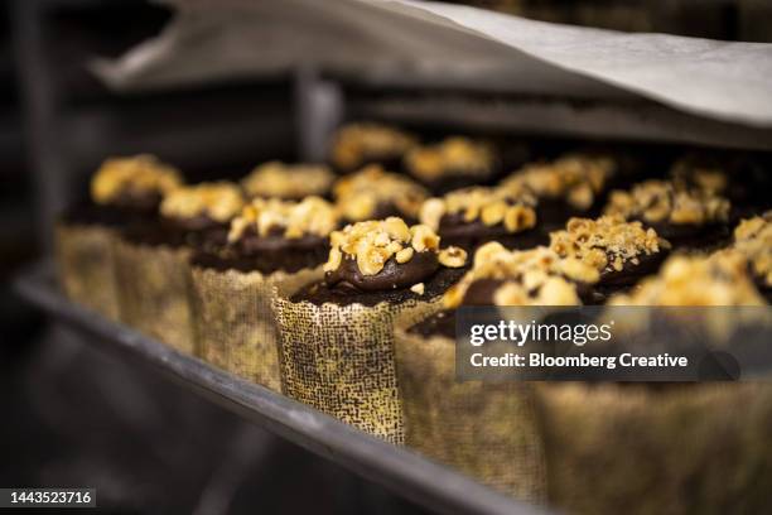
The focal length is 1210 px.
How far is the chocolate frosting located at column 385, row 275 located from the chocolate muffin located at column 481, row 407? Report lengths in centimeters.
approx 7.5 centimeters

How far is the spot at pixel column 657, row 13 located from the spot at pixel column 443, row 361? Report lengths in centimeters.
approx 26.3 centimeters

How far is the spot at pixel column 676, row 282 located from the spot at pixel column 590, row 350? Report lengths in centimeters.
approx 3.8 centimeters

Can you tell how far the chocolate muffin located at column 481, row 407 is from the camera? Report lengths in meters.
Depth: 0.430 meters.

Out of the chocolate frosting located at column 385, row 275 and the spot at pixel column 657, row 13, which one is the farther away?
The spot at pixel column 657, row 13 sits farther back.

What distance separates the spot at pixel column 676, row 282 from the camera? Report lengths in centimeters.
That's 41.2 centimeters.

